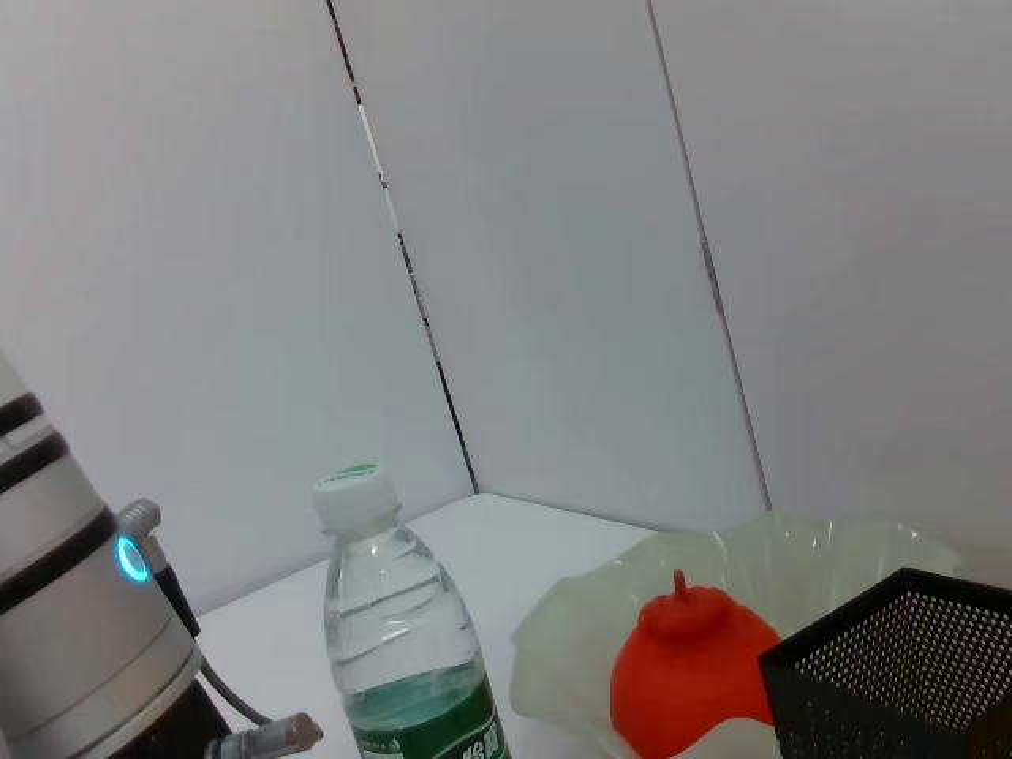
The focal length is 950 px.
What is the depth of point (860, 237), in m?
0.49
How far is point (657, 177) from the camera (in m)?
0.60
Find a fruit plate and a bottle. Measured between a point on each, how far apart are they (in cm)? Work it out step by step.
Fruit plate: pixel (577, 625), depth ~ 50.6 cm
Bottle: pixel (405, 642), depth ~ 37.8 cm
Gap in the image plane ~ 8.0 cm
Depth gap = 50.6 - 37.8 = 12.8 cm
Distance = sqrt(gap in the image plane**2 + depth gap**2) = sqrt(8.0**2 + 12.8**2) = 15.1 cm
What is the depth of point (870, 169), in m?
0.47
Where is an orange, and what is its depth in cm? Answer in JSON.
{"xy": [690, 664], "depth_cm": 41.8}
